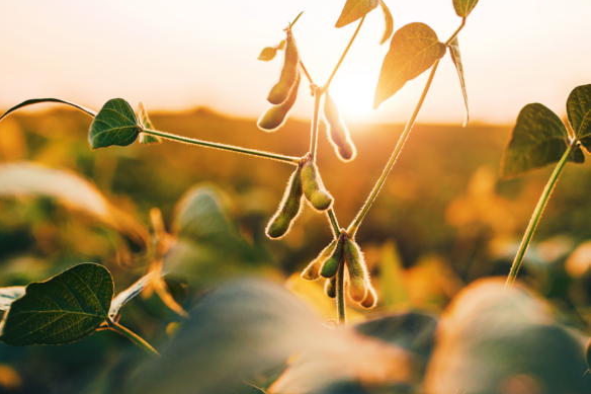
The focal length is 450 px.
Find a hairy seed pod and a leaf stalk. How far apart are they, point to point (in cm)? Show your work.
Hairy seed pod: at (287, 208), depth ≈ 26.0 cm
Leaf stalk: at (224, 147), depth ≈ 25.1 cm
Offset in the image plane ≈ 4.9 cm
Depth offset = 26.0 - 25.1 = 0.9 cm
Total distance = √(offset in the image plane² + depth offset²) = √(4.9² + 0.9²) = 5.0 cm
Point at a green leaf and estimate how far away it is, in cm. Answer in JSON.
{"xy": [59, 308], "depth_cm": 24.6}
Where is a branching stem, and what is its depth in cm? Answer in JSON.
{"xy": [392, 157], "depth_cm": 23.9}
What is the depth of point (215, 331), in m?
0.162
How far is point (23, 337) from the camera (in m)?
0.234
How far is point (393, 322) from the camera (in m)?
0.213
